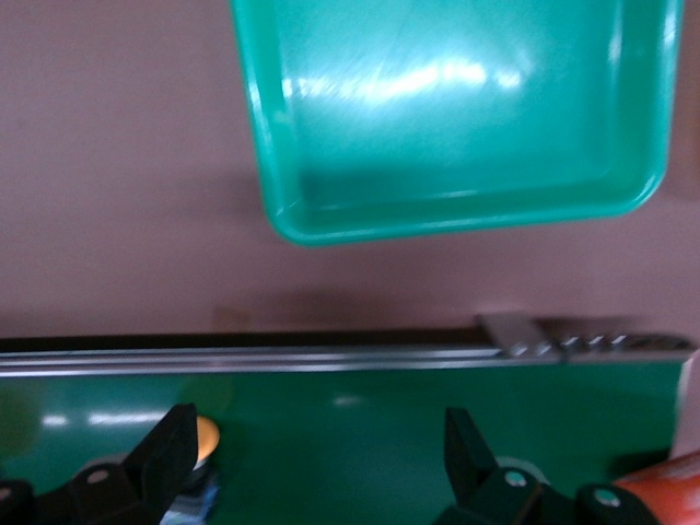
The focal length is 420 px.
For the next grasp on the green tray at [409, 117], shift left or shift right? right
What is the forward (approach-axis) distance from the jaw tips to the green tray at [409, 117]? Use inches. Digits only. 5.2
